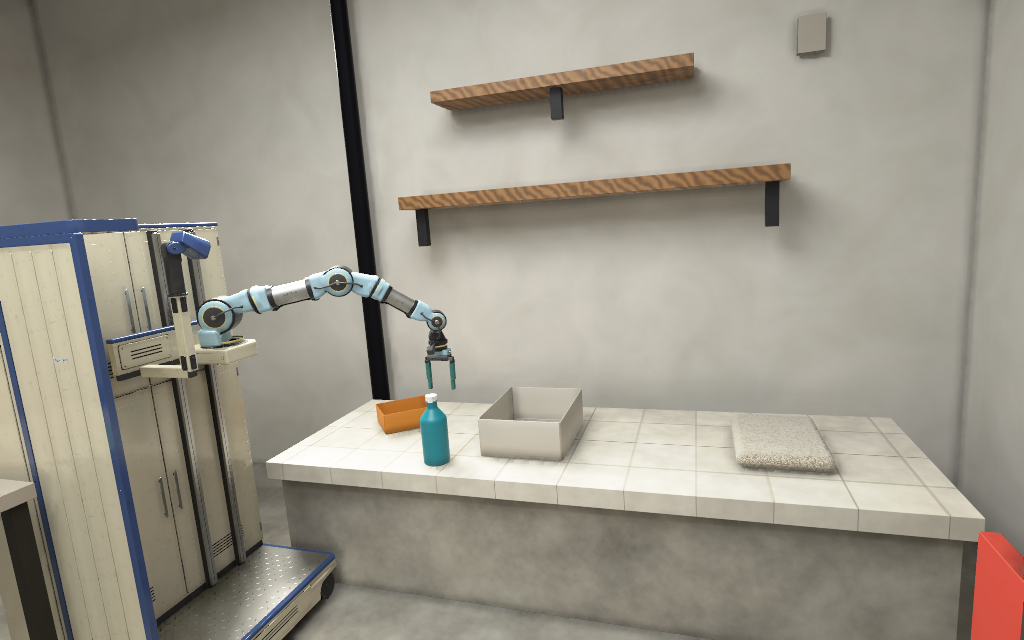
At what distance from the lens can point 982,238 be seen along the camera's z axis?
7.241 ft

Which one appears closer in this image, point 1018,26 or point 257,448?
point 1018,26

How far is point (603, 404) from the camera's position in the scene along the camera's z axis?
2.864m

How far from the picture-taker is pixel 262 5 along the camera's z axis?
9.957 feet

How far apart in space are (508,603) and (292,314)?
2073 millimetres

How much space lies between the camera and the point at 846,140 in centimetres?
234.8

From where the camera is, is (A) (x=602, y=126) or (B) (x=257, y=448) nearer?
(A) (x=602, y=126)

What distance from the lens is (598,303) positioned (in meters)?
2.779

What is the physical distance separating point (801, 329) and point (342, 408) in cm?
245.9

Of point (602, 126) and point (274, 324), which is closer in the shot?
point (602, 126)

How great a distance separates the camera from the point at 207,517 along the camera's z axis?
6.753 ft

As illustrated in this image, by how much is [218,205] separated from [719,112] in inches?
109.02

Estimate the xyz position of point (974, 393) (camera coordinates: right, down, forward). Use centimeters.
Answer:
(184.7, 29.4, 228.6)

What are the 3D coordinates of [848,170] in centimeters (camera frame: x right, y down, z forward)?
(139.0, -61.8, 236.5)

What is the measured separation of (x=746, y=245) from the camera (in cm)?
253.3

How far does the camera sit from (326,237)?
124.89 inches

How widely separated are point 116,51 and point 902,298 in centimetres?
434.7

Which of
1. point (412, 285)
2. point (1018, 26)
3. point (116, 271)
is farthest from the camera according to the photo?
point (412, 285)

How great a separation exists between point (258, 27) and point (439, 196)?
1.480 meters

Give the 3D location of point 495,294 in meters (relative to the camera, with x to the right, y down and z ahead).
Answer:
(-0.084, -0.131, 2.932)

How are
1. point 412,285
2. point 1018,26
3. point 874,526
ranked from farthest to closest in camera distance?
point 412,285
point 1018,26
point 874,526

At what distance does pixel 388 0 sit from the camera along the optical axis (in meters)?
2.823

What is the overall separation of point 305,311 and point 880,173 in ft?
9.562
